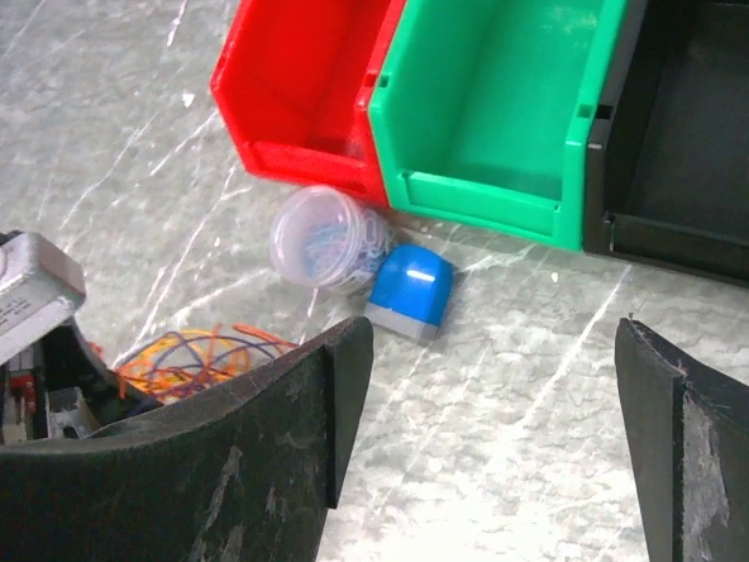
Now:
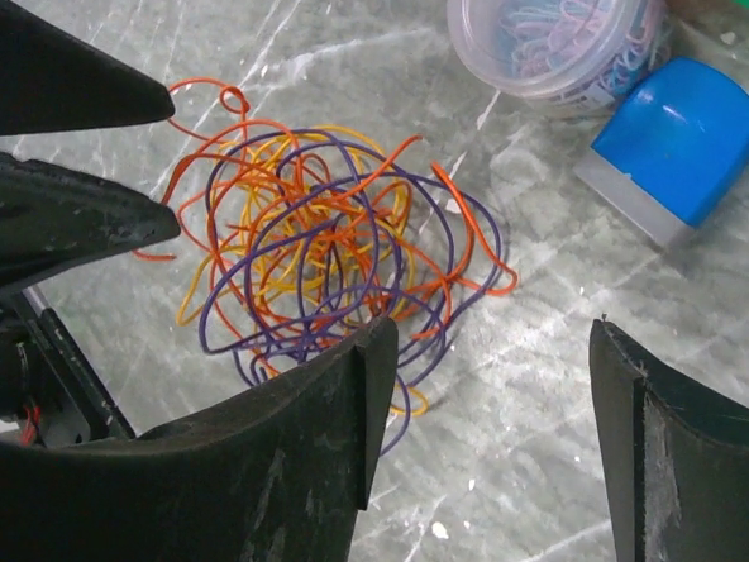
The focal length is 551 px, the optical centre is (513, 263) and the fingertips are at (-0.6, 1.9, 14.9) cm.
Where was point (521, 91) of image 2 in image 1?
[319, 282]
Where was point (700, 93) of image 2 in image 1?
[413, 259]
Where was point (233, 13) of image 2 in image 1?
[123, 299]
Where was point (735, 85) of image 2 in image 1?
[429, 251]
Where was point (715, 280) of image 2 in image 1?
[457, 350]
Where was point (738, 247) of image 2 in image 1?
[462, 328]
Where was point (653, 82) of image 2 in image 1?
[390, 260]
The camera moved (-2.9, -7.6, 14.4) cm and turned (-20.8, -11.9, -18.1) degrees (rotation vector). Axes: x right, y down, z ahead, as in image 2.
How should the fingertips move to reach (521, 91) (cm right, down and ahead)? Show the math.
Match in image 1: (319, 282)
Lens distortion: small
Corrected for the turn = (319, 282) rotated by (20.8, 11.9, 18.1) degrees = (467, 36)
Disparity in y = 36 − 91 = -55 px
Pixels from centre = 36 − 263 = -227 px
Depth = (focal length × move down − pixels from centre × move ahead) / disparity = (551 × (-7.6) − (-227) × 14.4) / (-55) = (-4187.6 − (-3268.8)) / (-55) = -918.8 / (-55) = 16.7 cm
Right of the camera = (x − centre x) × depth / focal length = (521 − 513) × 16.7 / 551 = 0.2 cm
Down from the camera = (y − centre y) × depth / focal length = (91 − 263) × 16.7 / 551 = -5.2 cm
From the fingertips = (right, down, depth) − fingertips = (0.2, -5.2, 16.7) − (-0.6, 1.9, 14.9) = (0.8, -7.1, 1.8) cm
Between the fingers? no
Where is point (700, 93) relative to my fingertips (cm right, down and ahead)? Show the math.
Match in image 1: (413, 259)
Lens distortion: small
Corrected for the turn = (413, 259) rotated by (20.8, 11.9, 18.1) degrees = (564, 38)
Disparity in x = 564 − 700 = -136 px
Pixels from centre = 564 − 513 = 51 px
Depth = (focal length × move right − pixels from centre × move ahead) / disparity = (551 × (-2.9) − 51 × 14.4) / (-136) = (-1597.9 − 734.4) / (-136) = -2332.3 / (-136) = 17.1 cm
Right of the camera = (x − centre x) × depth / focal length = (700 − 513) × 17.1 / 551 = 5.8 cm
Down from the camera = (y − centre y) × depth / focal length = (93 − 263) × 17.1 / 551 = -5.3 cm
From the fingertips = (right, down, depth) − fingertips = (5.8, -5.3, 17.1) − (-0.6, 1.9, 14.9) = (6.4, -7.2, 2.2) cm
Between the fingers? no
